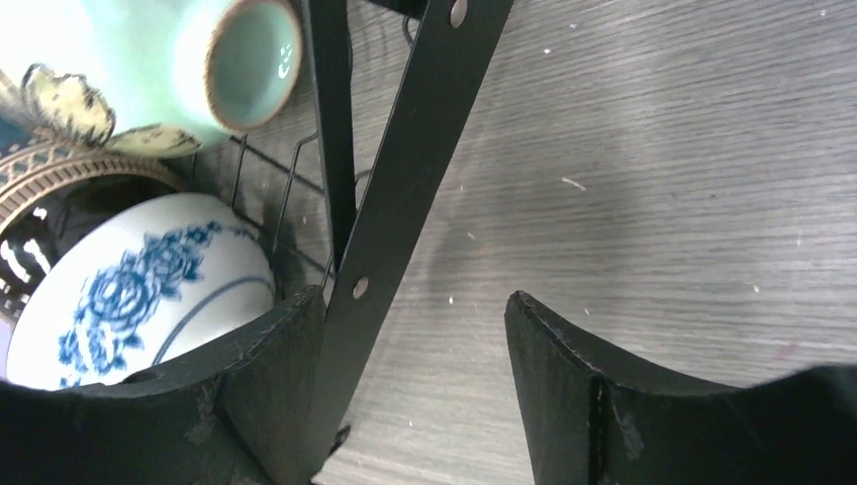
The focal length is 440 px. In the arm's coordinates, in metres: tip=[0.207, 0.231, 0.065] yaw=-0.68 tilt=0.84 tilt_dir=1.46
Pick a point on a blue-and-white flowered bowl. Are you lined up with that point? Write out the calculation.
Blue-and-white flowered bowl: pixel (162, 282)
Spot straight below the gripper: (478, 268)
Gap right in the image ~ -0.097 m
Gap up in the image ~ 0.000 m
Image right, in the arm's axes = (cos(yaw), sin(yaw)) = (cos(-0.68), sin(-0.68)) = (0.778, -0.629)
Image up, in the arm's axes = (-sin(yaw), cos(yaw)) = (0.629, 0.778)
Move = gap right * image right + gap up * image up = -0.097 * (0.778, -0.629) + 0.000 * (0.629, 0.778) = (-0.075, 0.061) m
Target = tip + move = (0.207, 0.231) + (-0.075, 0.061) = (0.132, 0.292) m
Distance to move = sqrt((-0.075)**2 + 0.061**2) = 0.097 m
Lined up (within 0.02 m)? 0.097 >= 0.02, so no
